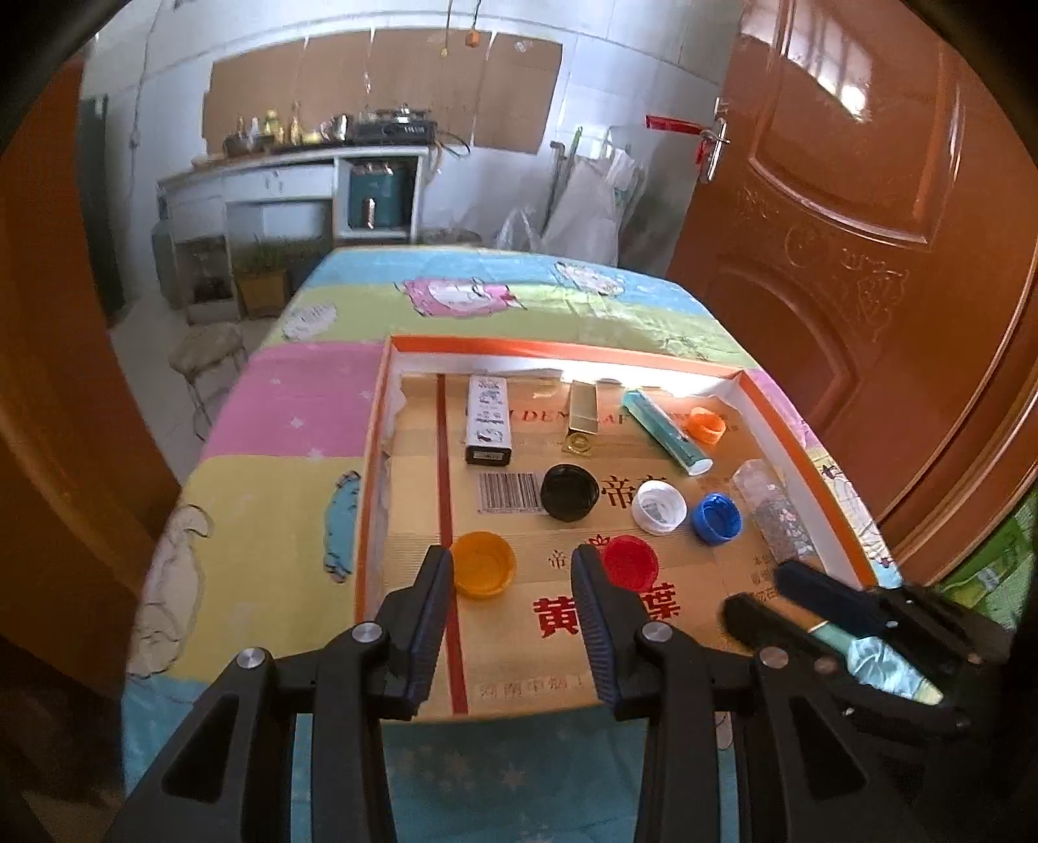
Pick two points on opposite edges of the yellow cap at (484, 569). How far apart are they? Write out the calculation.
Physical size ~ 3.1 cm
Edges: (481, 530), (487, 599)
Apparent size = sqrt((487 - 481)**2 + (599 - 530)**2) = 69 px
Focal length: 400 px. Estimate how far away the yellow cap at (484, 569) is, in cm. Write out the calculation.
Depth = focal length * physical size / apparent size = 400 * 3.1 / 69 = 18.0 cm
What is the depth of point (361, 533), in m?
0.153
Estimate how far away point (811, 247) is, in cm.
50.3
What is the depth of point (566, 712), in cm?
14.1
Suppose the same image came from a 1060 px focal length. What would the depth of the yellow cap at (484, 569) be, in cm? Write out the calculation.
Depth = focal length * physical size / apparent size = 1060 * 3.1 / 69 = 47.6 cm
